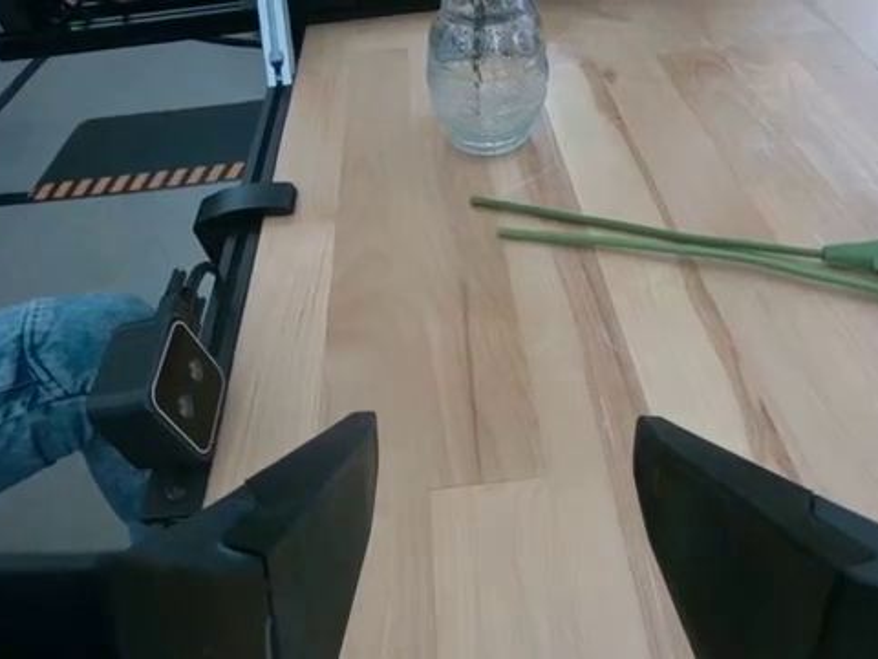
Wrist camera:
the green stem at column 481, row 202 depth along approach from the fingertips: 0.252 m
